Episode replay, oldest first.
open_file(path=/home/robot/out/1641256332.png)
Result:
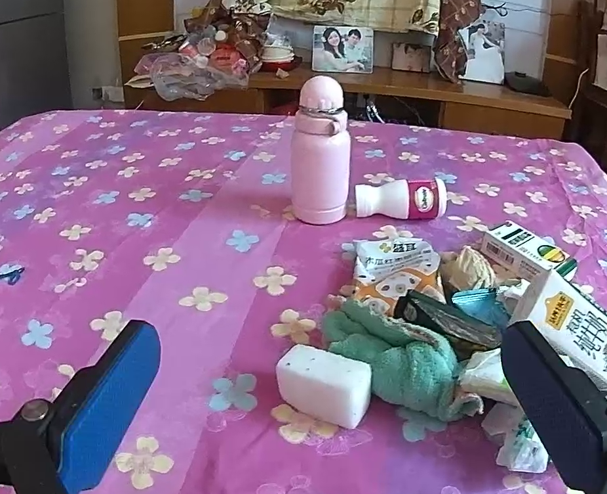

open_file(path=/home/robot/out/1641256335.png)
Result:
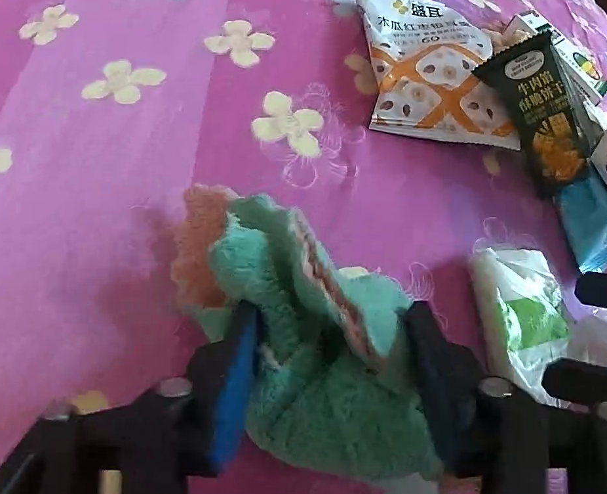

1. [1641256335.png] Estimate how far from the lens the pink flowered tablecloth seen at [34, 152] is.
0.158 meters
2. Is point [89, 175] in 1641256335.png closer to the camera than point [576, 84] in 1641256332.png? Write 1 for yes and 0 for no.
1
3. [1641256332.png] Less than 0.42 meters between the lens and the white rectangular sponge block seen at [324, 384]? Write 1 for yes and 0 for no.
1
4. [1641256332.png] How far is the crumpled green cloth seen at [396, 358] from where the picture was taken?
0.256 meters
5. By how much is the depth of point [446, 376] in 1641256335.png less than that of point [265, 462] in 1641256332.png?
0.153 meters
